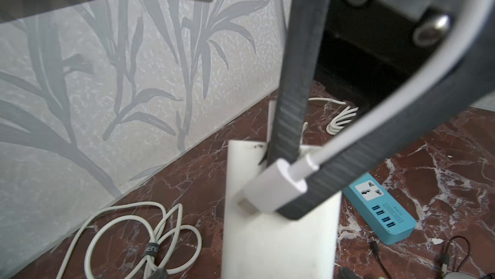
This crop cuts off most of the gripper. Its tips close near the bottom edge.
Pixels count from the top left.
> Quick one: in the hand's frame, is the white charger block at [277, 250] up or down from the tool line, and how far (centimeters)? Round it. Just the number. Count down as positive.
-3
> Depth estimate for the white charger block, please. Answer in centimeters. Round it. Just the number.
7
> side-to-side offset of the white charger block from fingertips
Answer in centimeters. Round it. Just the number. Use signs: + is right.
1
